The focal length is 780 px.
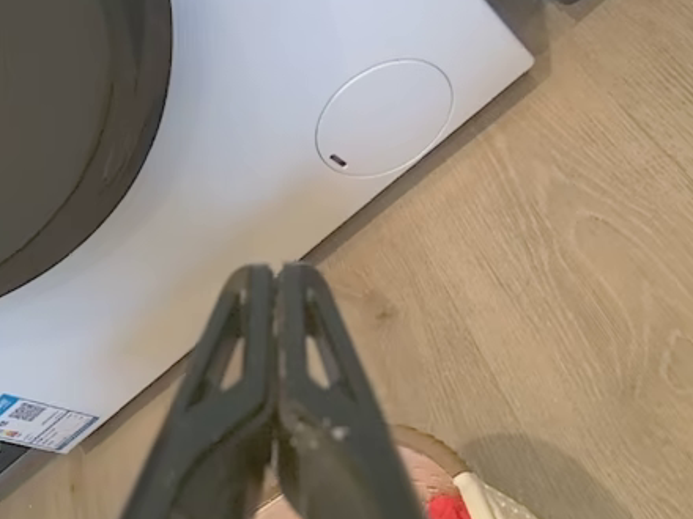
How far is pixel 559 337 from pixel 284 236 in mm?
235

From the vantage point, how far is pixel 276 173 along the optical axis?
0.603 m

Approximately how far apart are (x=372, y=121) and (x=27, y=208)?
26.1 centimetres

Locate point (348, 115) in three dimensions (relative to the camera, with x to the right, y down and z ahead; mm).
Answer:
(1, -109, 583)

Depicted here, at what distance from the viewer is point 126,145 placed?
478 millimetres

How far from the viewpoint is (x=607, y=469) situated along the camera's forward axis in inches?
19.96

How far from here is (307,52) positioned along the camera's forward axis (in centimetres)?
52.5

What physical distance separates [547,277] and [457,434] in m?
0.127

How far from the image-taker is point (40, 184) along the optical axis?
0.491 m

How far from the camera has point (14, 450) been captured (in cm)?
83.0

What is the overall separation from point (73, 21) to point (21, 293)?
270mm

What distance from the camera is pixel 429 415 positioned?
595mm

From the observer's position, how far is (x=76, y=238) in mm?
528

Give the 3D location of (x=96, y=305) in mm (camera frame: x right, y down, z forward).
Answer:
(-211, 39, 649)

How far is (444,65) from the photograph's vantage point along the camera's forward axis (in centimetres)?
57.9

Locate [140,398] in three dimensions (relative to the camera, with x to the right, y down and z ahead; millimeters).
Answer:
(-210, 141, 800)
